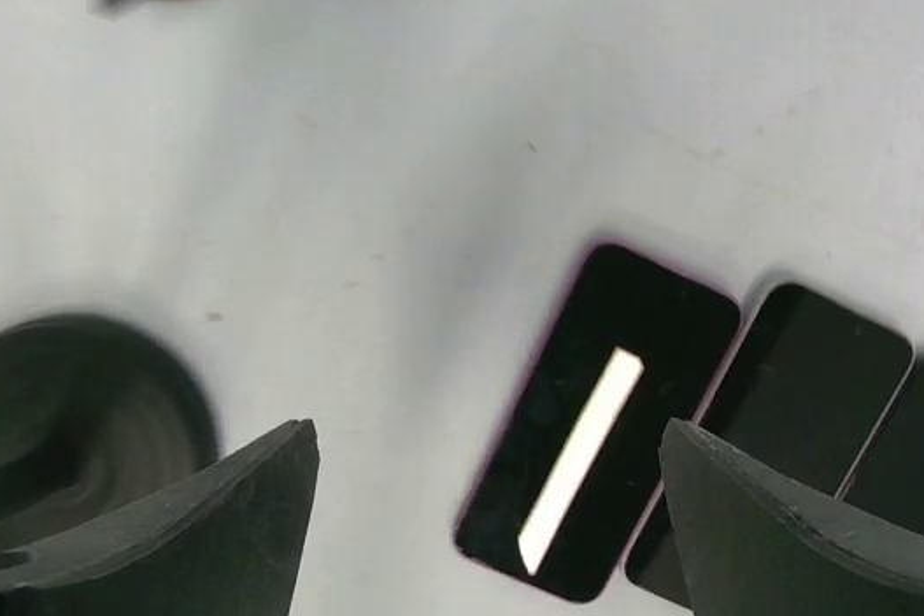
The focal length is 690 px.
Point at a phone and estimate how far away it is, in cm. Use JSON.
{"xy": [639, 339], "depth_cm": 28.6}
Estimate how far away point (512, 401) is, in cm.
29.0
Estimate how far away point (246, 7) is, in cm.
26.2
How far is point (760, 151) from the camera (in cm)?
27.9
